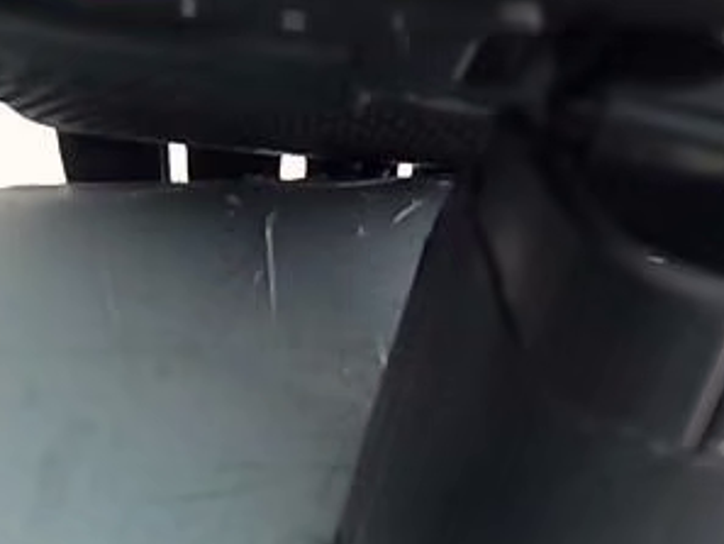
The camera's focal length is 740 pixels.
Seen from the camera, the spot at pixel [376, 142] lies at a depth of 3.0 inches.
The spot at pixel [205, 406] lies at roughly 3.2 inches from the camera.
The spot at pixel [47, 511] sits 3.2 inches from the camera.
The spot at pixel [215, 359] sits 3.2 inches from the camera.
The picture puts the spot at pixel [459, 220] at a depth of 2.4 inches.
